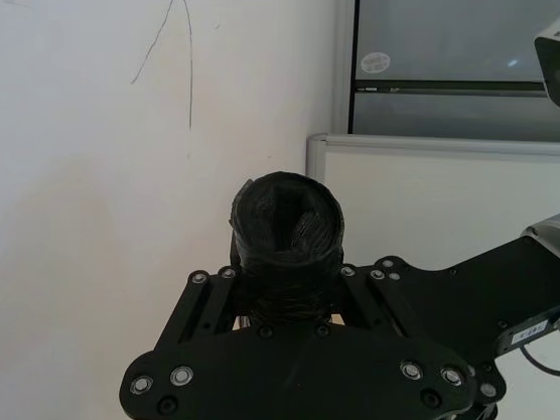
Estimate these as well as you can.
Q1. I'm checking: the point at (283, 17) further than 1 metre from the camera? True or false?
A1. False

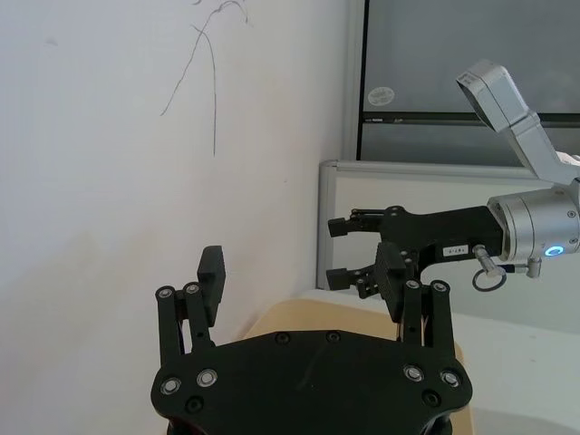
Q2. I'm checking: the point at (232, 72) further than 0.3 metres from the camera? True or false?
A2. True

